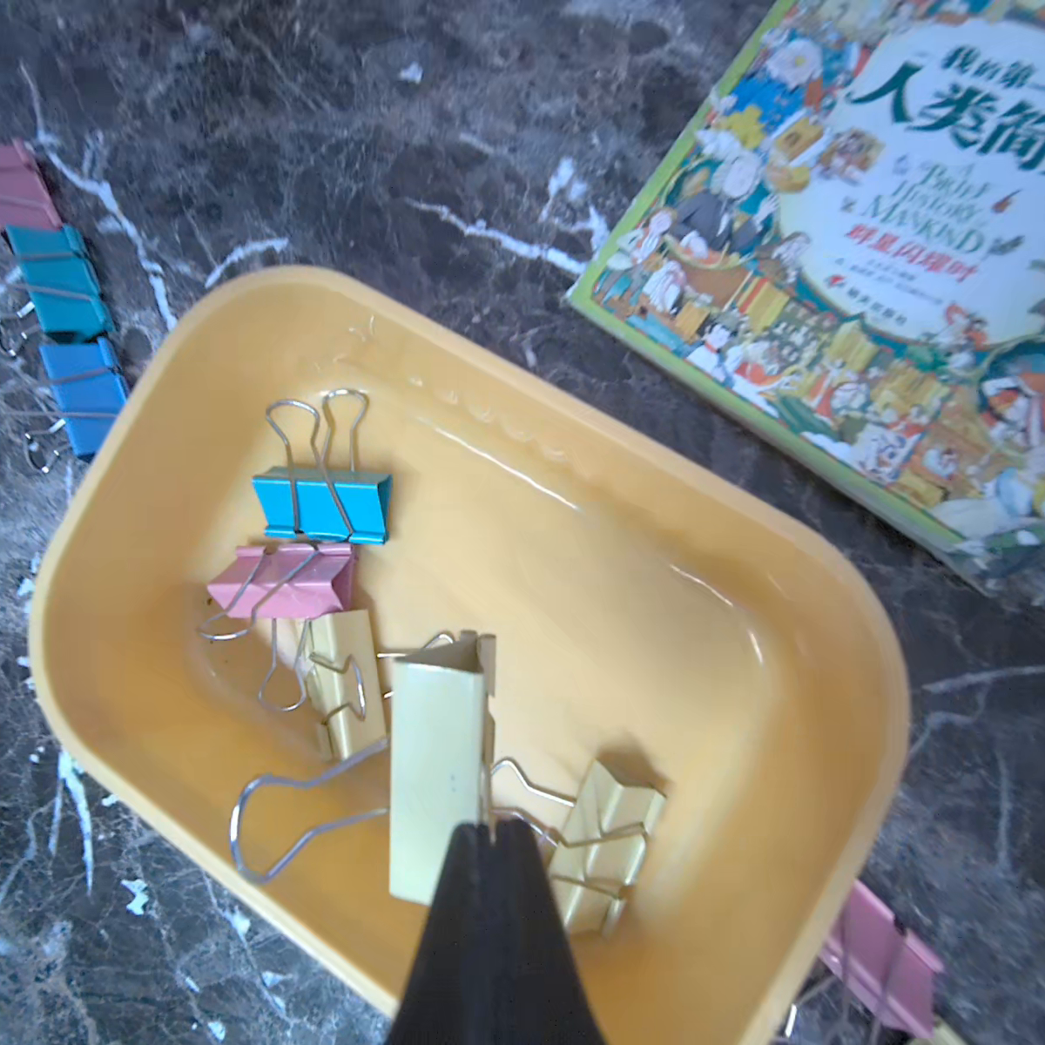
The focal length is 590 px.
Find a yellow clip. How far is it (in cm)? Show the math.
Pixel: (340, 658)
Edges: (331, 614), (352, 755)
Size in the image = √((352 − 331)² + (755 − 614)²) = 143 px
Actual size ≈ 5.0 cm
Depth = focal length × actual size ÷ size in the image = 590 × 5.0 ÷ 143 = 20.6 cm
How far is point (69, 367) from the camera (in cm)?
25.4
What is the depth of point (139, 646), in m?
0.21
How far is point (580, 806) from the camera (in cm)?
21.6
